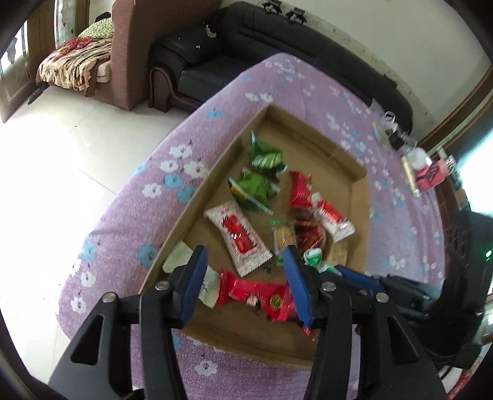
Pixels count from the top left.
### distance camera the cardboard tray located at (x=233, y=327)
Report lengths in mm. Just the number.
148

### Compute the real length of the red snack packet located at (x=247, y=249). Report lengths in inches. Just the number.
2.8

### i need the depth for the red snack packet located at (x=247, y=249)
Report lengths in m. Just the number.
0.176

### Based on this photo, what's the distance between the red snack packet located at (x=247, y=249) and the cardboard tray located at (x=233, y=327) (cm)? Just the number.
7.7

